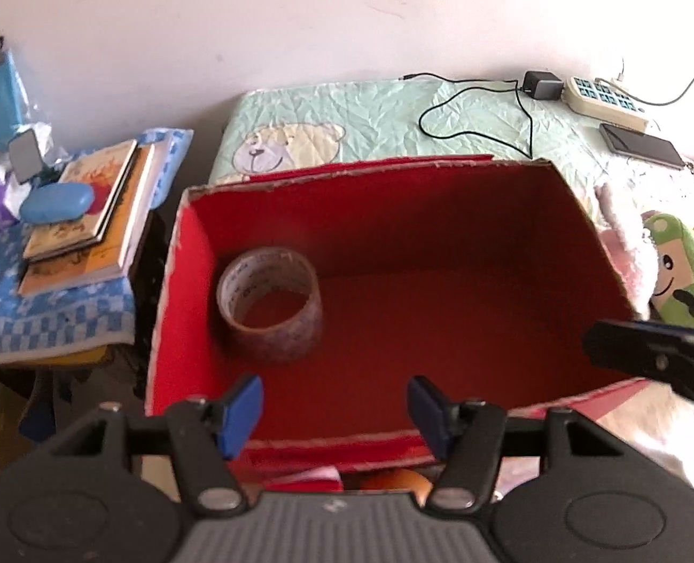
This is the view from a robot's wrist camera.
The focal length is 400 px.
Q: Which is nearer to us in this shot, the blue case at <56, 201> or the open red box at <584, 224>?
A: the open red box
Q: If I'm looking through this camera, how far away is the surface at <223, 147>? Give it in centimeters.
A: 53.6cm
Q: The side table at <32, 322> — depth? Give it in centimeters.
A: 39.0cm
Q: Find the distance between the surface at <163, 124> and the camera. Give it in centimeters.
A: 66.4cm
Q: depth of the surface at <64, 467>
Give it in centimeters.
A: 5.6cm
